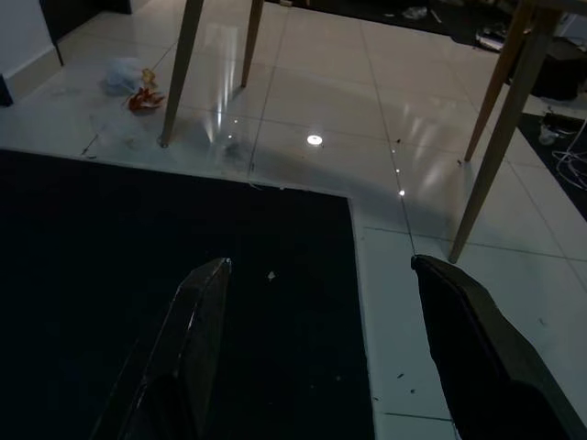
Query: Compute the depth of the spot at pixel (140, 93) in camera coordinates.
[a] 14798 millimeters [b] 3067 millimeters [c] 6737 millimeters [d] 1396 millimeters
Result: d
Query: What is the distance between the spot at pixel (220, 156) and the spot at pixel (138, 77), measured point to point?
[a] 350 millimeters [b] 800 millimeters [c] 529 millimeters
Result: c
Query: Say the depth of the spot at pixel (349, 249).
[a] 1067 millimeters [b] 543 millimeters
Result: a
Query: Need depth of the spot at pixel (303, 335) from the camera.
[a] 866 millimeters [b] 1706 millimeters
Result: a
Query: How far do you reckon the spot at pixel (168, 319) is from the spot at pixel (473, 210)?
[a] 1062 millimeters [b] 402 millimeters [c] 653 millimeters
Result: a
Query: Could you estimate how far the spot at pixel (220, 156) is from the camera?
[a] 813 millimeters [b] 1271 millimeters
Result: b
